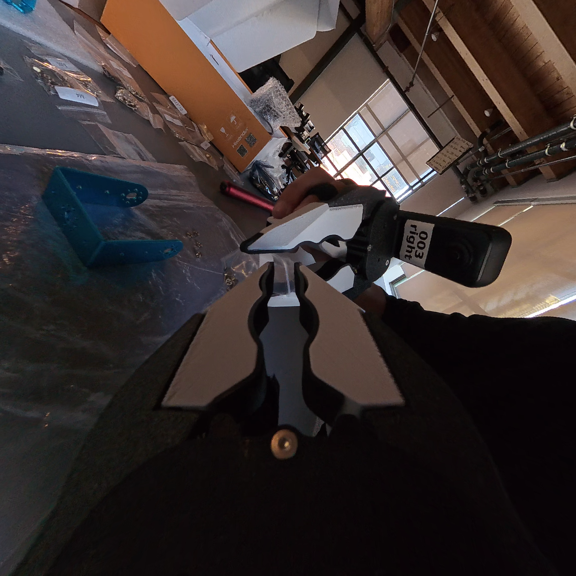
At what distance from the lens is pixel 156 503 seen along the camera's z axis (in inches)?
1.70

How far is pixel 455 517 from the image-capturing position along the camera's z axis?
42mm

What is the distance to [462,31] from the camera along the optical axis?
339.1 centimetres

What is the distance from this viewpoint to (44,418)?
0.326 ft

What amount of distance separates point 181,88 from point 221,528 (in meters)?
0.54

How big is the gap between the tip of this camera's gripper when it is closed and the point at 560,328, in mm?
354

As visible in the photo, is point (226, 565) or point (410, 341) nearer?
point (226, 565)

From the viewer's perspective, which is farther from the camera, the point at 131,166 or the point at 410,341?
the point at 410,341

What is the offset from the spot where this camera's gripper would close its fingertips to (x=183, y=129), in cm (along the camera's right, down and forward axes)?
(-16.1, -23.0, 22.0)

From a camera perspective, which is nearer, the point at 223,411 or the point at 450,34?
the point at 223,411

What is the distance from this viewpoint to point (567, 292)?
1.94 metres

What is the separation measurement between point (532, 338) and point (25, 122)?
525 mm

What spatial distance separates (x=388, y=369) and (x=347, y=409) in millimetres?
18

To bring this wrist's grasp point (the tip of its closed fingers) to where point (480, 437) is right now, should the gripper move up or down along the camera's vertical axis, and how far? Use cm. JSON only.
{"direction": "down", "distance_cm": 5.0}

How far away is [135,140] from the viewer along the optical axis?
25.8 cm

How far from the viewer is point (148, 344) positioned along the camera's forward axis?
0.487ft

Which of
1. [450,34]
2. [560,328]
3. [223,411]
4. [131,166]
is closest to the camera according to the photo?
[223,411]

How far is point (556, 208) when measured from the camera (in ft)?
9.92

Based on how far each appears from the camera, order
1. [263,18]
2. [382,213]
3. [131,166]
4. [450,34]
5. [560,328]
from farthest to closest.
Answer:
[450,34], [263,18], [560,328], [131,166], [382,213]

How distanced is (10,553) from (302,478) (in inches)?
4.28

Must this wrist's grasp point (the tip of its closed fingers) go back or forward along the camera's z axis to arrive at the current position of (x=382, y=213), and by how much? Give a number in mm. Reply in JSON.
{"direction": "forward", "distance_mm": 47}

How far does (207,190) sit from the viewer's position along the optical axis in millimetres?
322

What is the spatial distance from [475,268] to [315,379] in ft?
0.54

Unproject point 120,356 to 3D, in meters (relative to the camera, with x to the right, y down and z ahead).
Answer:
(-0.092, 0.038, 0.133)

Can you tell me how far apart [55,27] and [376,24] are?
20.890ft

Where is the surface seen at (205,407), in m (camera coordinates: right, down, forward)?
(-0.021, 0.031, 0.063)

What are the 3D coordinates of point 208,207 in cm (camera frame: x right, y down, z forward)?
(-9.8, -10.0, 30.0)
